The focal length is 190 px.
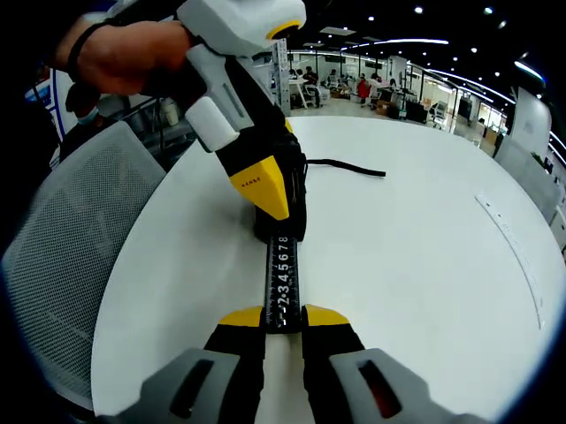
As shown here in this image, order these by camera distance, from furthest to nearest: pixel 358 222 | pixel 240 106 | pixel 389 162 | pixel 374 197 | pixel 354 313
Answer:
pixel 389 162, pixel 374 197, pixel 358 222, pixel 354 313, pixel 240 106

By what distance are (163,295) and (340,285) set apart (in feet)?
0.524

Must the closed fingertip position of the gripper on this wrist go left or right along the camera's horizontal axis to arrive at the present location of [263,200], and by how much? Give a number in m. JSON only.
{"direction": "left", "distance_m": 0.019}

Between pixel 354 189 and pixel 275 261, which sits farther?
pixel 354 189

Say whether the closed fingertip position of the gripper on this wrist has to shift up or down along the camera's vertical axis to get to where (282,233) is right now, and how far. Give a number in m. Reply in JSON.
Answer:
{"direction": "up", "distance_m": 0.048}

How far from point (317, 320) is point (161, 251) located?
0.181 m

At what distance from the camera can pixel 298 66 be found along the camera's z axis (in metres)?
4.140

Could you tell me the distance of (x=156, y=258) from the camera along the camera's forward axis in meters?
0.167

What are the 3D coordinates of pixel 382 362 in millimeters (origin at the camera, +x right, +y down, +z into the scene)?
(34, 52, 45)

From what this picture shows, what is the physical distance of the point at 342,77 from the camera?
4.338 m

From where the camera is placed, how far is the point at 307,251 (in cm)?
16.7

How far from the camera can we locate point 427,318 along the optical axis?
0.105 m

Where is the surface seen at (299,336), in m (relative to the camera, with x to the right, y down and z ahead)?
(0.009, 0.083, 0.111)

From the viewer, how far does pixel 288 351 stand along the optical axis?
0.106 meters

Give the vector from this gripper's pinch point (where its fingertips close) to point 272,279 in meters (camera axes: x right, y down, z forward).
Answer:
(-0.014, -0.017, 0.005)

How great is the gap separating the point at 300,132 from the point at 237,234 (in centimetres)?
31.1

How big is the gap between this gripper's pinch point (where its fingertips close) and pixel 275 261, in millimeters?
35

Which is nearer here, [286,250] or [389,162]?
[286,250]

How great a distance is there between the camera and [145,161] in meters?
0.274

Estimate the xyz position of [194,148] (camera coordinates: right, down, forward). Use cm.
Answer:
(-22.6, -16.9, 39.6)

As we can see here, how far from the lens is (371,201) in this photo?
0.211 m

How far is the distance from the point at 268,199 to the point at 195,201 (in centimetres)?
15.8

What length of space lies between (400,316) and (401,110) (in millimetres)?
4880

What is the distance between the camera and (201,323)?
12.0 centimetres

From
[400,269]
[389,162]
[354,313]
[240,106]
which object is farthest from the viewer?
[389,162]

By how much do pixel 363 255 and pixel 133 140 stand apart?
0.420m
